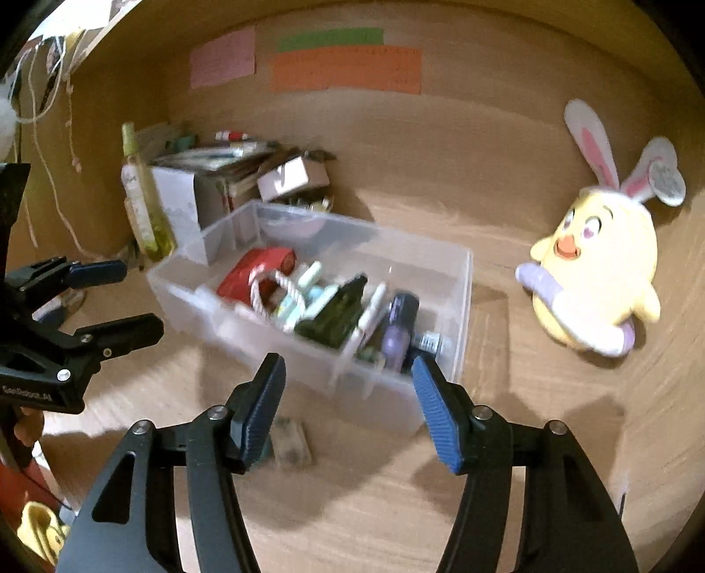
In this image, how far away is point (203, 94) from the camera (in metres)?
0.329

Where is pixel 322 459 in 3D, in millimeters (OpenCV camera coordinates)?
(-17, 118, 167)

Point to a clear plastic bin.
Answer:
[353, 226]

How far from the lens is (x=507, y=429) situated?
6.3 centimetres

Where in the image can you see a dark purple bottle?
(399, 334)

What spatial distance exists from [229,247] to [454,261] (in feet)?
0.790

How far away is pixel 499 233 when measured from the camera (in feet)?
1.062

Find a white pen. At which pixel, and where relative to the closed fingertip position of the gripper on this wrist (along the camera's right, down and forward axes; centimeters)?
[374,303], offset (2.4, -2.7, 12.3)

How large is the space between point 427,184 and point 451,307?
0.168 meters

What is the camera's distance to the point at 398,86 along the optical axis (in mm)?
256

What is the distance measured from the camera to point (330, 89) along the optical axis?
284 mm

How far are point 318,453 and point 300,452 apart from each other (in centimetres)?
1.6

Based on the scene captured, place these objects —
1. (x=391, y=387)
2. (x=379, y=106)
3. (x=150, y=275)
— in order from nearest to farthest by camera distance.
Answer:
(x=391, y=387) < (x=150, y=275) < (x=379, y=106)

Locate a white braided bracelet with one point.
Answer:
(278, 286)

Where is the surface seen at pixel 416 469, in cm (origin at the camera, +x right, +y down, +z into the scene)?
(5.0, 12.6, 16.0)

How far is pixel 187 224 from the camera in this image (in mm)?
312

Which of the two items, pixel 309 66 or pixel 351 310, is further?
pixel 309 66

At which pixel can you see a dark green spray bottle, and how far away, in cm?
(334, 313), 22.0 cm

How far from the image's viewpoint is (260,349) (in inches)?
7.32

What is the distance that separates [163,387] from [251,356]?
99 millimetres

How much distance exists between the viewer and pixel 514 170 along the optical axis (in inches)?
10.43

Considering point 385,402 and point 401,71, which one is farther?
point 401,71

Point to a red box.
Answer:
[239, 277]
